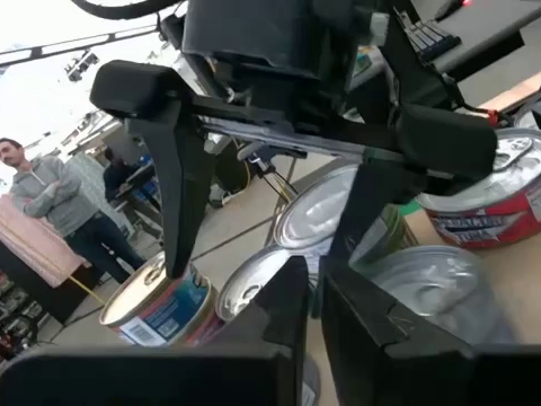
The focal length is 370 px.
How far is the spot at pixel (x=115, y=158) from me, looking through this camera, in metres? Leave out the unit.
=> 4.012
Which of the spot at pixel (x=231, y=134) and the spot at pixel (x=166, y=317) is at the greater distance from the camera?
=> spot at pixel (x=166, y=317)
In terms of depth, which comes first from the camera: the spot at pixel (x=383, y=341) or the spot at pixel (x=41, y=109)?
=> spot at pixel (x=383, y=341)
